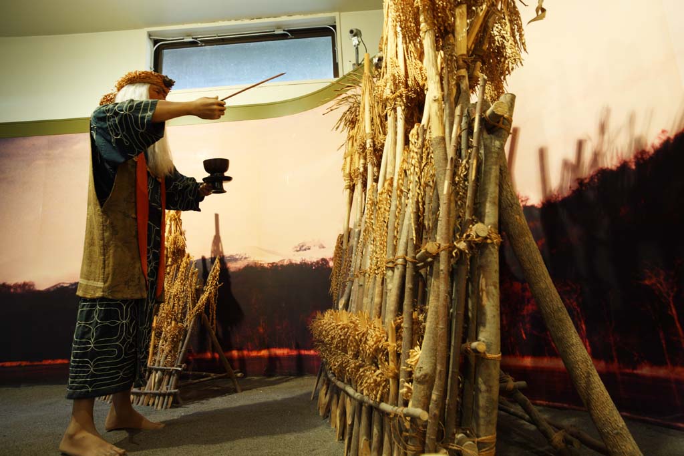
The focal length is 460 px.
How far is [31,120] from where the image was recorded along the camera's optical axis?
3.99 metres

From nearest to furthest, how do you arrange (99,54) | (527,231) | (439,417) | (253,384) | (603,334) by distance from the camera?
1. (439,417)
2. (527,231)
3. (603,334)
4. (253,384)
5. (99,54)

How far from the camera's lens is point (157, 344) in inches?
116

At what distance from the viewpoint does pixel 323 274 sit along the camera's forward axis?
11.8 ft

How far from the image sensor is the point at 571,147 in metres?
2.19

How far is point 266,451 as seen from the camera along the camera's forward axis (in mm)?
1806

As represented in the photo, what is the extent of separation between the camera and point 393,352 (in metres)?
1.44

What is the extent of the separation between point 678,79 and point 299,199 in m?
2.56

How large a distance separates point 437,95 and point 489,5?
0.39 metres

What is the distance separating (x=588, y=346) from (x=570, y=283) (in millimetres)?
285

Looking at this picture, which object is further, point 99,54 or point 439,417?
point 99,54

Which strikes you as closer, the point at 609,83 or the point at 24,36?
the point at 609,83

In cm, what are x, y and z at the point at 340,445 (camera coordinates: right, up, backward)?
(0, -88, -185)

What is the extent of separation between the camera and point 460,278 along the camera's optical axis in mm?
1395

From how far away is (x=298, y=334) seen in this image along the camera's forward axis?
3.57 metres

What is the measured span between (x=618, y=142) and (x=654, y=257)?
51 centimetres

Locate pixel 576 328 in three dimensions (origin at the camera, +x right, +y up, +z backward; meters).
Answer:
(1.07, -0.46, -2.09)

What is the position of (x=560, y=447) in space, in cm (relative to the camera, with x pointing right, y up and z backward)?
(75, -75, -157)

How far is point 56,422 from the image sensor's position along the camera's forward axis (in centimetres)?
245

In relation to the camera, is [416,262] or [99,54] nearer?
[416,262]

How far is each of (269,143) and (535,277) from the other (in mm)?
2747

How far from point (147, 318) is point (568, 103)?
2.26 metres

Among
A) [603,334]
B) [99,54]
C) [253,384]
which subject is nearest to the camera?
[603,334]
